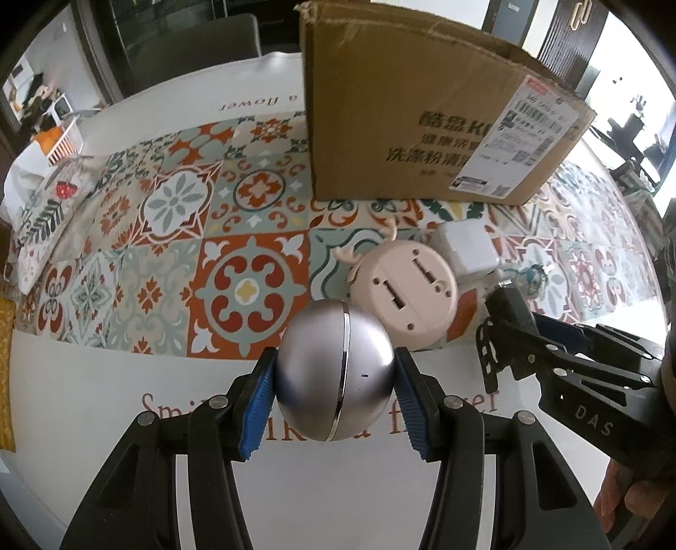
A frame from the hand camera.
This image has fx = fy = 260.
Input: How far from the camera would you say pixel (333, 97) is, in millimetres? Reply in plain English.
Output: The picture puts pixel (333, 97) at a depth of 119mm.
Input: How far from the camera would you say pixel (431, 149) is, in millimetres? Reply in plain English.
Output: The picture puts pixel (431, 149) at a depth of 159mm.
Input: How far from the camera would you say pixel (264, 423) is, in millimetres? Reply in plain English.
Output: The picture puts pixel (264, 423) at a depth of 86mm.
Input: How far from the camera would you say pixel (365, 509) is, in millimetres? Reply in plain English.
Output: The picture puts pixel (365, 509) at a depth of 129mm.
